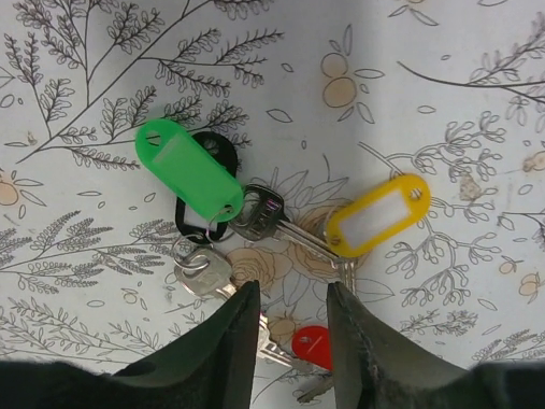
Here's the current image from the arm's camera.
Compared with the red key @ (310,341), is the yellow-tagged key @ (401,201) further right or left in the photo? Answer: Right
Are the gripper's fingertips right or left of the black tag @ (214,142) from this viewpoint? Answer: Right
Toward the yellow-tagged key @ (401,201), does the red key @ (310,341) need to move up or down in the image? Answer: Up
